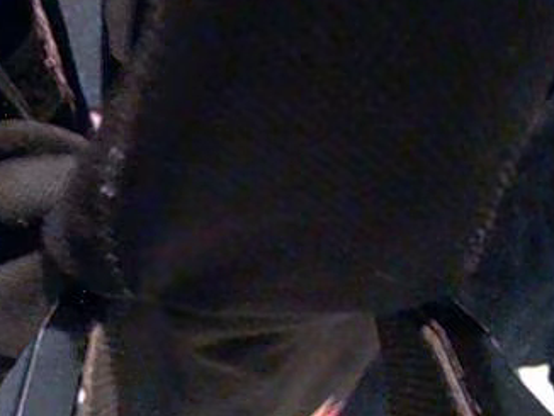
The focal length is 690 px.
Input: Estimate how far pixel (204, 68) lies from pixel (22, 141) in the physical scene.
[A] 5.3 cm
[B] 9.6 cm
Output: [A]
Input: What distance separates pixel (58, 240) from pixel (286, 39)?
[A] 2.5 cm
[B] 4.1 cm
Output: [B]
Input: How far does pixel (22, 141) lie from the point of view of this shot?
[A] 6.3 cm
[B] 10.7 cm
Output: [B]
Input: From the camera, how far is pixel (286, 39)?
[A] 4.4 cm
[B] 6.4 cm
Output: [B]
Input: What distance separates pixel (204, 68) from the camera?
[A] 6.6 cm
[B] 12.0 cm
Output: [A]
